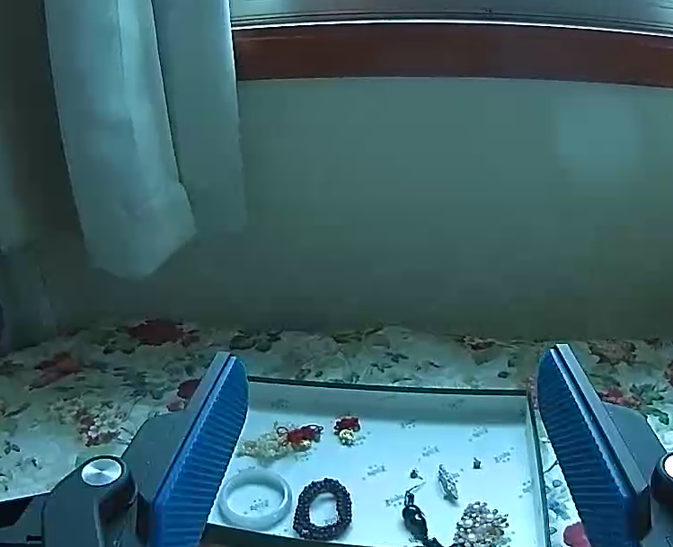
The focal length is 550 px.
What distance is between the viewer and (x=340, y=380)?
2.171ft

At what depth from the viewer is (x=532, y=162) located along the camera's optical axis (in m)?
0.684

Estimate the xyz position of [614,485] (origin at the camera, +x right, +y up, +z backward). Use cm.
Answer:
(4.2, -3.4, -7.4)

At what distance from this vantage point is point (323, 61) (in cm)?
67.3

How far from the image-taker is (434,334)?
2.423ft

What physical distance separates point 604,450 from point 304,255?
2.372 feet

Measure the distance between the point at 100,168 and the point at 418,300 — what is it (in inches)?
18.62

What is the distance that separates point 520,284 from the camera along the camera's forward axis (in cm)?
76.0

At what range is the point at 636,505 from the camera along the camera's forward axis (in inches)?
2.72

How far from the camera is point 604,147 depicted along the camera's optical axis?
0.658 meters

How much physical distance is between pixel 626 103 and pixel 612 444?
2.248 ft

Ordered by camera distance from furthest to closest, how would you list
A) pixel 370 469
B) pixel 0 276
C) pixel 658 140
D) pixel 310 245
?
pixel 0 276 > pixel 310 245 > pixel 658 140 > pixel 370 469

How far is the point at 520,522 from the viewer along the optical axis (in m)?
0.441

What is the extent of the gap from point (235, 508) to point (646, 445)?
0.474 metres

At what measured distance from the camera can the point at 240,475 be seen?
514 millimetres

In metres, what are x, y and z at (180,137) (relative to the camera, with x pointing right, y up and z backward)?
(-0.191, 0.159, -0.633)

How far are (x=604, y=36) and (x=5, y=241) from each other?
0.886 meters

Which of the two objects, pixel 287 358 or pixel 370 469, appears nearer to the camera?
pixel 370 469

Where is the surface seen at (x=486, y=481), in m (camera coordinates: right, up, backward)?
(0.140, -0.204, -0.492)

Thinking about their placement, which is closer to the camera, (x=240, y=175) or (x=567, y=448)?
(x=567, y=448)

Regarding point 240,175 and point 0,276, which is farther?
point 0,276

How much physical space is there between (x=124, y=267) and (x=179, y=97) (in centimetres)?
20.9

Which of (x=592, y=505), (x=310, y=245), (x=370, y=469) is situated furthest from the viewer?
(x=310, y=245)
